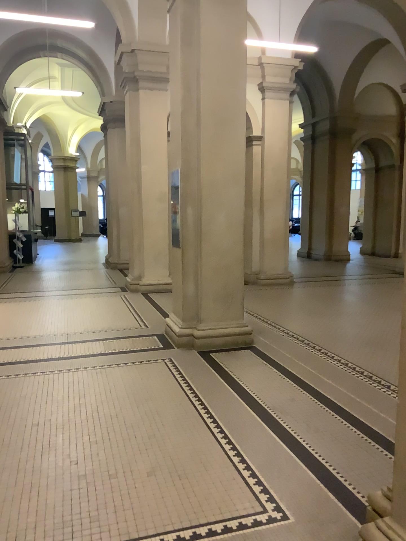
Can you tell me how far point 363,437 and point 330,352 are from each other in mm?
1799

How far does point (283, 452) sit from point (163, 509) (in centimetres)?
92

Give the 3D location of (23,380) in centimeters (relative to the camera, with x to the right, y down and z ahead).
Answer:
(-165, 107, 415)

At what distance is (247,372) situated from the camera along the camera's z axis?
4.36 metres

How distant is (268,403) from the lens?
3.63 m

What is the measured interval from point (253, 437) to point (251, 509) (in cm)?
76

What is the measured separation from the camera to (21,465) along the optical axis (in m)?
2.75

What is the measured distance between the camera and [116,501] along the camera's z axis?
2.40m

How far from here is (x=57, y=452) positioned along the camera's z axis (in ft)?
9.47

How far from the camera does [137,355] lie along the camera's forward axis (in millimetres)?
4859

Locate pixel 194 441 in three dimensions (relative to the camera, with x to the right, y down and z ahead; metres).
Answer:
(-0.05, 1.19, 3.02)

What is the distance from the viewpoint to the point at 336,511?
2.32 metres

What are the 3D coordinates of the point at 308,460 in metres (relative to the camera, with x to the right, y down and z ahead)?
(0.67, 1.22, 2.80)

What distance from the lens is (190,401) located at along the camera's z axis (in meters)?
3.67

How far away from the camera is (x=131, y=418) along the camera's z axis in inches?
132
